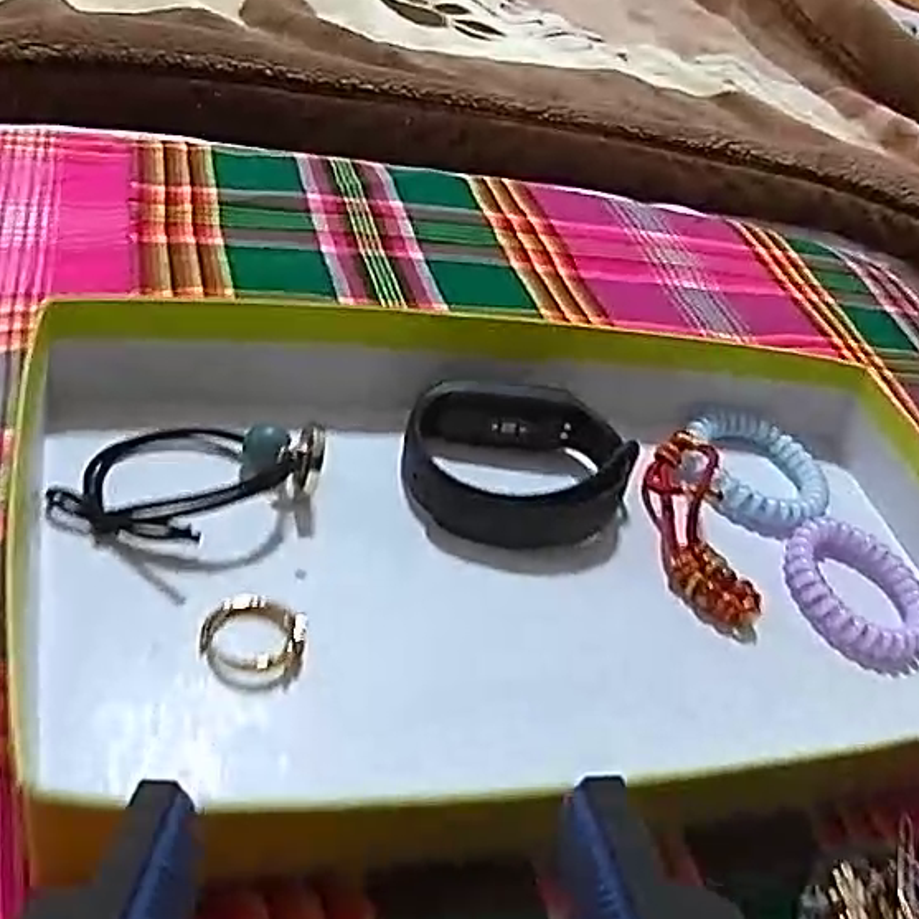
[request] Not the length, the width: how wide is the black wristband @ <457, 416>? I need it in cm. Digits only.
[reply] 6
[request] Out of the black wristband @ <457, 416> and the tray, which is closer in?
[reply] tray
